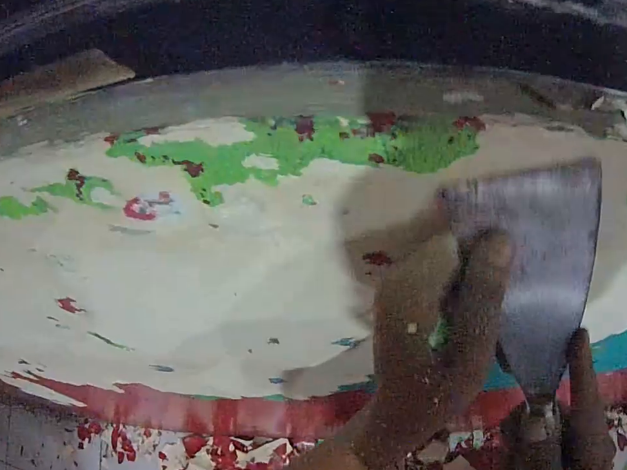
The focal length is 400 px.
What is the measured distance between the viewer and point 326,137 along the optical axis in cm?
14.2

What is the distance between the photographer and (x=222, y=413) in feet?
4.188

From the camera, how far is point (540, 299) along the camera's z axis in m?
0.160

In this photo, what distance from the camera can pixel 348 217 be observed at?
18.0 centimetres

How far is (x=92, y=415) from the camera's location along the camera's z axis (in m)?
1.288

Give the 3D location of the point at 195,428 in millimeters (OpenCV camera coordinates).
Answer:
(-436, 670, 1244)

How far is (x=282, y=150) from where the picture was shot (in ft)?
0.487

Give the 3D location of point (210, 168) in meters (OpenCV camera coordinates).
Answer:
(-0.042, -0.027, 0.158)

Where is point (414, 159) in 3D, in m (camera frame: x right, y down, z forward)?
(0.038, -0.030, 0.148)

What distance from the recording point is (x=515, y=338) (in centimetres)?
16.9

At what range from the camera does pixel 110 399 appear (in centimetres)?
129.0

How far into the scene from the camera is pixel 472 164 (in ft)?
0.482
